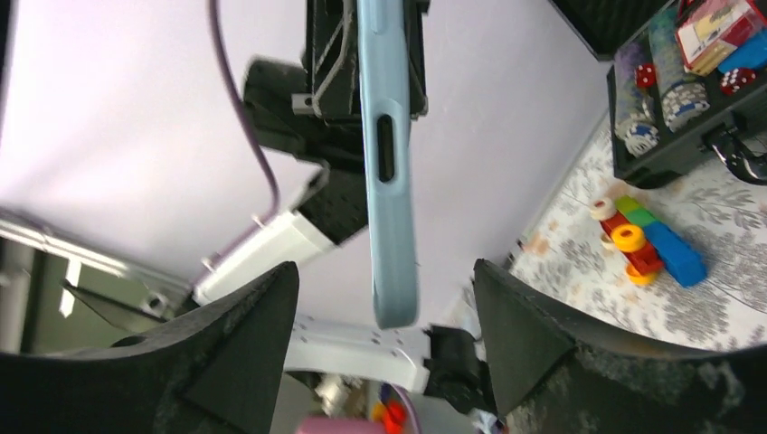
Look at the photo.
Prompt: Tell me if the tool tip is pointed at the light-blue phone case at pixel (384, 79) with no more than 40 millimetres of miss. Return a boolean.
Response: false

